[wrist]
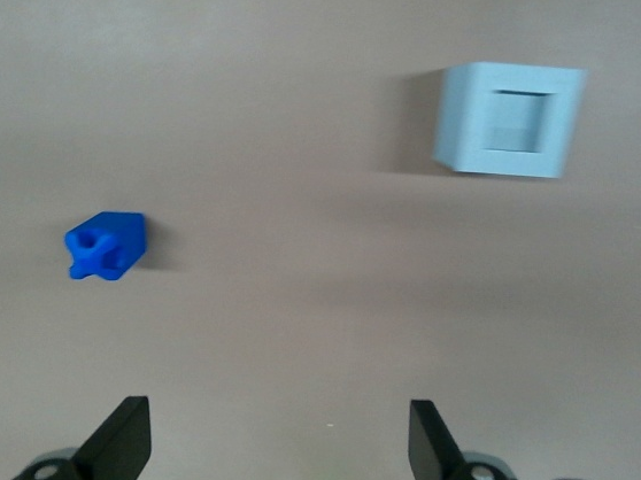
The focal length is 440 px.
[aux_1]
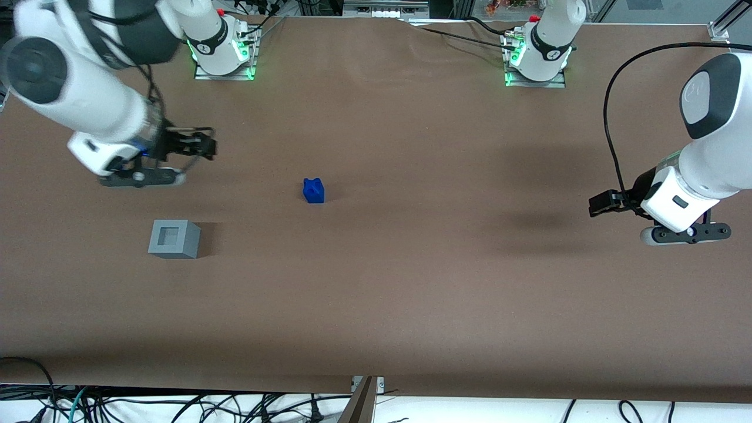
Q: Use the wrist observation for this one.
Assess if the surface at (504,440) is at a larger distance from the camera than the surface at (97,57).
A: Yes.
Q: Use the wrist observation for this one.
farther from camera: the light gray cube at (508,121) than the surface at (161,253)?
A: No.
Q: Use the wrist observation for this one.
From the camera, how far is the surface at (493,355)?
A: About 0.537 m.
